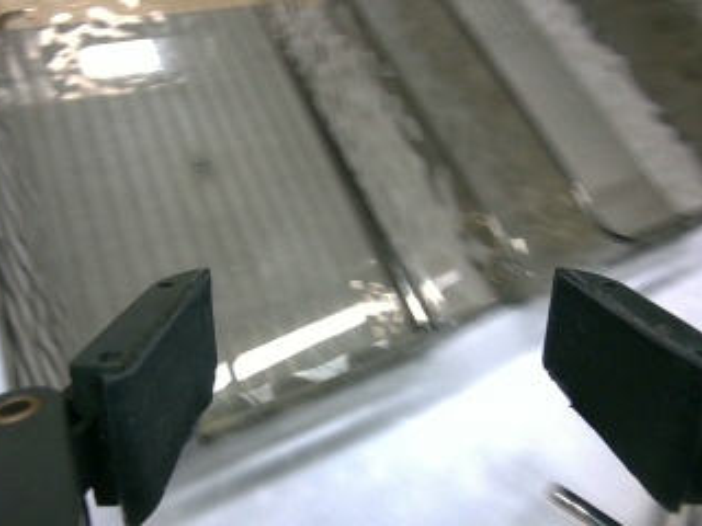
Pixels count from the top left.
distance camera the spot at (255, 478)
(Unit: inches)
7.4 in
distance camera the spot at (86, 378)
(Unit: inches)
2.5 in
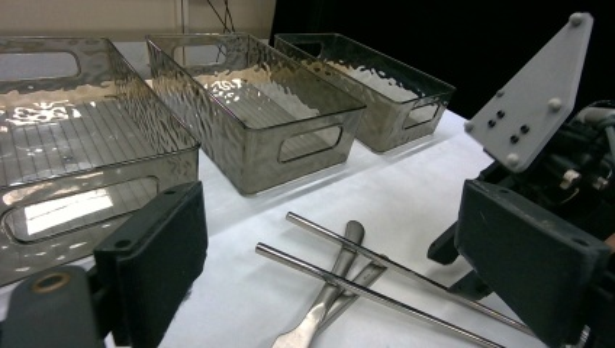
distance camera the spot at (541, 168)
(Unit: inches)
7.7 in
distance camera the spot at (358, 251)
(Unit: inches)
10.6 in
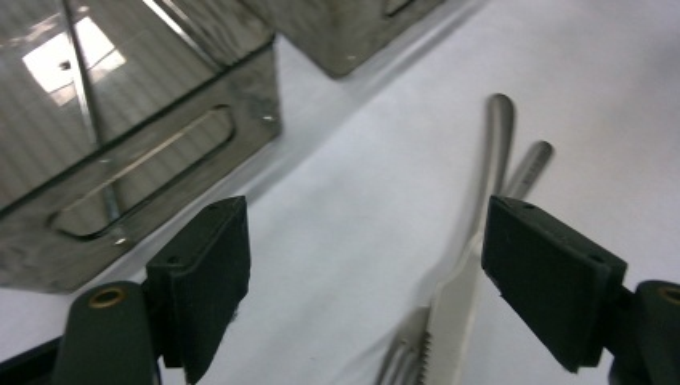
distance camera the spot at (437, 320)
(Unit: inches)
6.7 in
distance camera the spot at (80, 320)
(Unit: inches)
2.3 in
